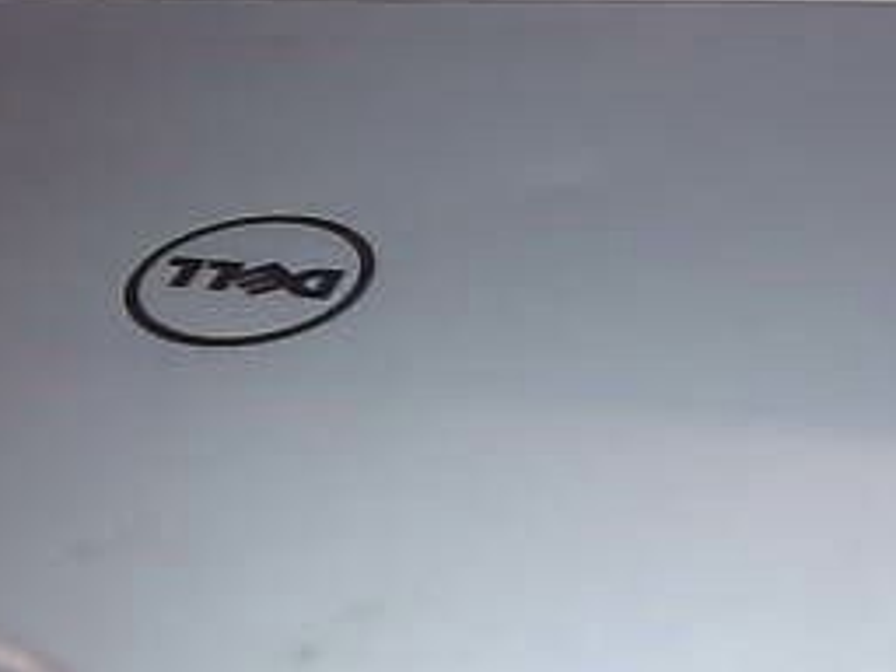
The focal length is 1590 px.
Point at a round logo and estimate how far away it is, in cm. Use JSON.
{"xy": [281, 274], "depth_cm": 25.3}
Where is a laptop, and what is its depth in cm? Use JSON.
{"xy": [715, 530], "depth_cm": 19.2}
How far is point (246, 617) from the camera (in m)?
0.19
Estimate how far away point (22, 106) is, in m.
0.32
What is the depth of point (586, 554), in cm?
19.1
